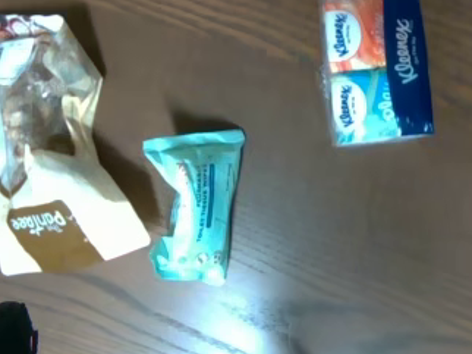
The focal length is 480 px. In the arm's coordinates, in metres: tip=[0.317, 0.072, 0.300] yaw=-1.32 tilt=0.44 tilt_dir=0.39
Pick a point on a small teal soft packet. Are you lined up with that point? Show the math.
Small teal soft packet: at (194, 159)
Going straight down, the gripper lands at: (280, 195)
Offset right in the picture ≈ -0.065 m
Offset up in the picture ≈ 0.031 m
Picture right, in the arm's axes = (cos(yaw), sin(yaw)) = (cos(-1.32), sin(-1.32)) = (0.248, -0.969)
Picture up, in the arm's axes = (-sin(yaw), cos(yaw)) = (0.969, 0.248)
Move = offset right * picture right + offset up * picture up = -0.065 * (0.248, -0.969) + 0.031 * (0.969, 0.248) = (0.014, 0.071) m
New position = tip + move = (0.317, 0.072) + (0.014, 0.071) = (0.331, 0.143) m
Distance to move = sqrt(0.014^2 + 0.071^2) = 0.072 m
Lined up (within 0.02 m)? 0.072 >= 0.02, so no
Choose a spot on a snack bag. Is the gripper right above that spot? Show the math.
Snack bag: at (60, 219)
Going straight down, the gripper lands at: (280, 195)
Offset right in the picture ≈ -0.173 m
Offset up in the picture ≈ -0.018 m
Picture right, in the arm's axes = (cos(yaw), sin(yaw)) = (cos(-1.32), sin(-1.32)) = (0.248, -0.969)
Picture up, in the arm's axes = (-sin(yaw), cos(yaw)) = (0.969, 0.248)
Move = offset right * picture right + offset up * picture up = -0.173 * (0.248, -0.969) + (-0.018) * (0.969, 0.248) = (-0.060, 0.163) m
New position = tip + move = (0.317, 0.072) + (-0.060, 0.163) = (0.257, 0.235) m
Distance to move = sqrt((-0.060)^2 + 0.163^2) = 0.174 m
Lined up (within 0.02 m)? 0.174 >= 0.02, so no
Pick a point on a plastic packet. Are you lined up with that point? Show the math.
Plastic packet: at (374, 71)
Going straight down, the gripper lands at: (280, 195)
Offset right in the picture ≈ 0.068 m
Offset up in the picture ≈ 0.095 m
Picture right, in the arm's axes = (cos(yaw), sin(yaw)) = (cos(-1.32), sin(-1.32)) = (0.248, -0.969)
Picture up, in the arm's axes = (-sin(yaw), cos(yaw)) = (0.969, 0.248)
Move = offset right * picture right + offset up * picture up = 0.068 * (0.248, -0.969) + 0.095 * (0.969, 0.248) = (0.109, -0.042) m
New position = tip + move = (0.317, 0.072) + (0.109, -0.042) = (0.426, 0.030) m
Distance to move = sqrt(0.109^2 + (-0.042)^2) = 0.117 m
Lined up (within 0.02 m)? 0.117 >= 0.02, so no
